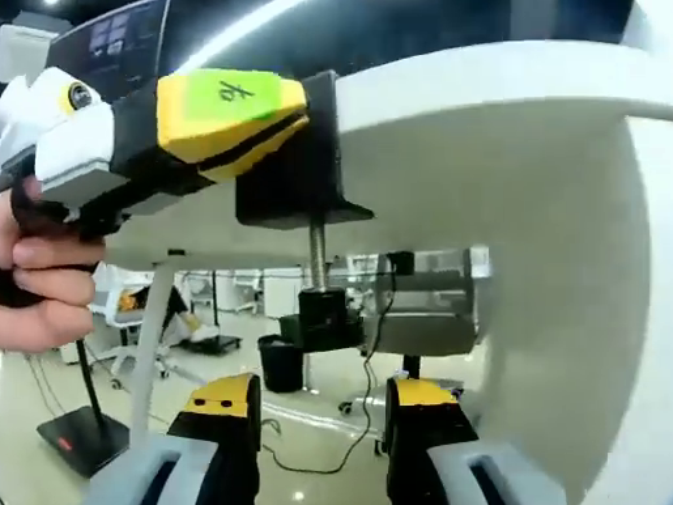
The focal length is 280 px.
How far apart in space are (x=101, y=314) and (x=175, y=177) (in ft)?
5.335

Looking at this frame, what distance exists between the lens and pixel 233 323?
301.9cm

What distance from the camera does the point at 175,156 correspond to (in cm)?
7.2

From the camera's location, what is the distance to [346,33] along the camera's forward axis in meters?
2.182

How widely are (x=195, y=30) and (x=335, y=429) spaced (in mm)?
3436

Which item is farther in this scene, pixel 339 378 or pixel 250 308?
pixel 250 308

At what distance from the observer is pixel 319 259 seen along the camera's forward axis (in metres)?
0.117

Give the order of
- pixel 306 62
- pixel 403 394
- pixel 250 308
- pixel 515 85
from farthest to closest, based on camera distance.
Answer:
pixel 250 308 > pixel 306 62 > pixel 403 394 > pixel 515 85

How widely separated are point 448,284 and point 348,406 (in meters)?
0.741

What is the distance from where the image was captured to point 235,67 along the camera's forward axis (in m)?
2.575

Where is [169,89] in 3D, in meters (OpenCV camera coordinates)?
(-0.050, -0.049, 0.061)

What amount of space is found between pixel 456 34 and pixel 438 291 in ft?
8.847

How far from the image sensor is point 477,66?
0.215 ft

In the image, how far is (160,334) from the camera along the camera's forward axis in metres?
0.597

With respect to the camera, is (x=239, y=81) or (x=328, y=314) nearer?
(x=239, y=81)

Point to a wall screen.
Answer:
(113, 34)

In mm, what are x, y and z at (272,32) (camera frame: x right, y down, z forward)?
(-636, -2247, 2098)

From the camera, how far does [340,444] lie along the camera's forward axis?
0.860 m
